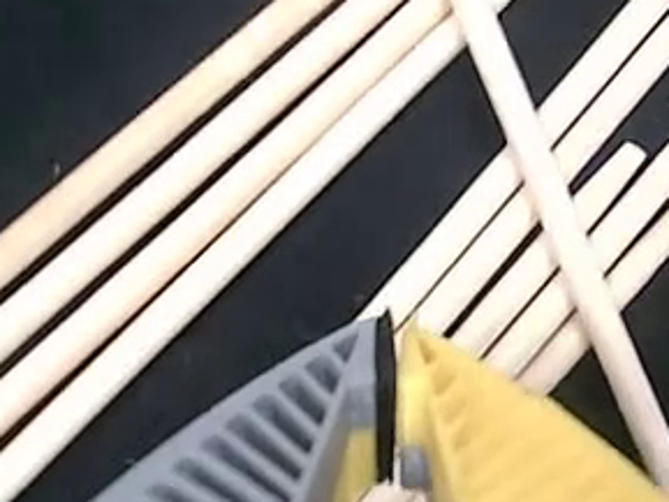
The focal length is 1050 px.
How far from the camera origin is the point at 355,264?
157 millimetres

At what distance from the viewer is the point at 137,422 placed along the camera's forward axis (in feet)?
0.50

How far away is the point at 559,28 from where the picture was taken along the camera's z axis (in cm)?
16.2

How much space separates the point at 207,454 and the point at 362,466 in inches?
0.85

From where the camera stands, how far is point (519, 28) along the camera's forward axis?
0.16 metres

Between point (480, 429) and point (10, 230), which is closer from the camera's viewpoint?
point (480, 429)

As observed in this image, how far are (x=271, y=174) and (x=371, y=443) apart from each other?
48 millimetres

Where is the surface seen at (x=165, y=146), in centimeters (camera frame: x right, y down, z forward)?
(-2.4, -1.5, 15.4)

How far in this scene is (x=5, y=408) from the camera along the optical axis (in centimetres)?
14.9

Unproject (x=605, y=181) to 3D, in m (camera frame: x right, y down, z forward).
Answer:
(0.043, -0.011, 0.162)

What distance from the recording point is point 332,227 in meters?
0.16

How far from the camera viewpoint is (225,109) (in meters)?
0.15

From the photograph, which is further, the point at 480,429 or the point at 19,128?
the point at 19,128

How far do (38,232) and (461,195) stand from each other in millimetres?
61

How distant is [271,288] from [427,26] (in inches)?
1.82

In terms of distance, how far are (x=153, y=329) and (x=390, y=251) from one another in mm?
36

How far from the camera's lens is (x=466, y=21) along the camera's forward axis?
15.8cm

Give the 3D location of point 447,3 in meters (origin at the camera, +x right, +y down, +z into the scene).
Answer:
(0.017, -0.038, 0.160)

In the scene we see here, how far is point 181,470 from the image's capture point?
10.5 cm

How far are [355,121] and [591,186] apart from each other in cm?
3.9
